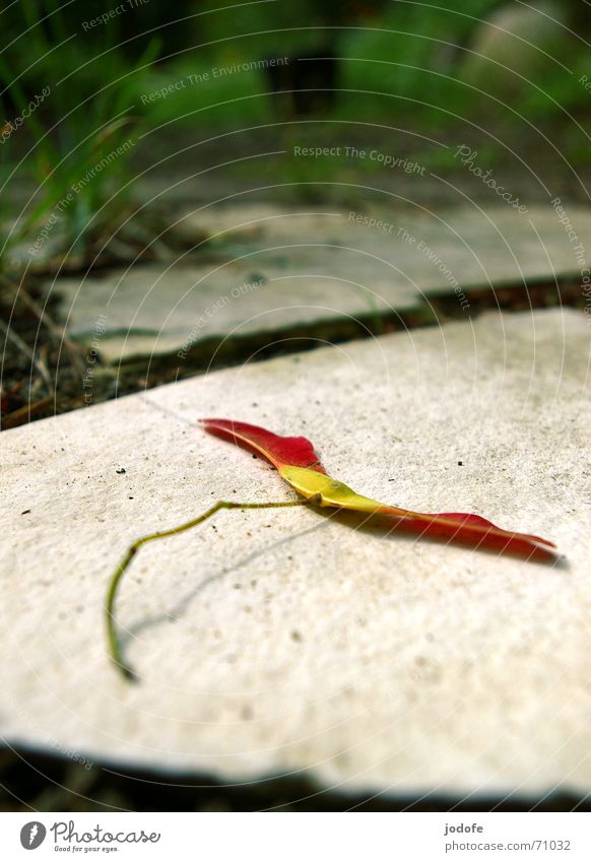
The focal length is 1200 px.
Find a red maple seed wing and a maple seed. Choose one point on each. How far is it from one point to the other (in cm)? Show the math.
Red maple seed wing: at (267, 444), depth ~ 23.0 cm
Maple seed: at (341, 495), depth ~ 20.7 cm
Gap in the image plane ~ 1.6 cm
Depth gap = 23.0 - 20.7 = 2.3 cm
Total distance = sqrt(gap in the image plane**2 + depth gap**2) = sqrt(1.6**2 + 2.3**2) = 2.8 cm
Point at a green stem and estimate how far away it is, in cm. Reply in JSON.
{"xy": [151, 538], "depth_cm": 19.9}
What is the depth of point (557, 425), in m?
0.246
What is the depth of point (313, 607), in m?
0.189
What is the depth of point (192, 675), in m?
0.177
